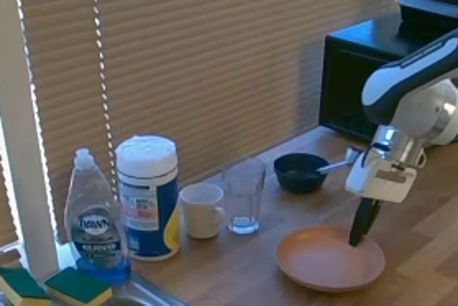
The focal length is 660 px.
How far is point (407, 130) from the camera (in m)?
1.075
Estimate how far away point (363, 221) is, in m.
1.213
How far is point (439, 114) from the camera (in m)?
1.048
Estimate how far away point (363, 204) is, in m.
1.208
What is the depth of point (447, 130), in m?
1.063
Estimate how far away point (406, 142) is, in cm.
115.2
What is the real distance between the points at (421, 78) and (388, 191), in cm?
29.3
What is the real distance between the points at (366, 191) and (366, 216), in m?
0.073
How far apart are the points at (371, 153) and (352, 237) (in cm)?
17.7
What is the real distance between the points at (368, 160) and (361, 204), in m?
0.111
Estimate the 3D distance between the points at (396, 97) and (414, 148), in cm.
17.3
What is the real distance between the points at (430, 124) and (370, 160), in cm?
11.8
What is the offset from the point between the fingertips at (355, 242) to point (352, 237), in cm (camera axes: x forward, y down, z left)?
-0.6, -0.9, 0.8
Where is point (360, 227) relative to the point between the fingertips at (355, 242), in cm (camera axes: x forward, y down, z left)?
-2.1, -2.8, -0.4
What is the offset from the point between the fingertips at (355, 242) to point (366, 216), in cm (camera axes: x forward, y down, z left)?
-3.3, -4.9, -1.3
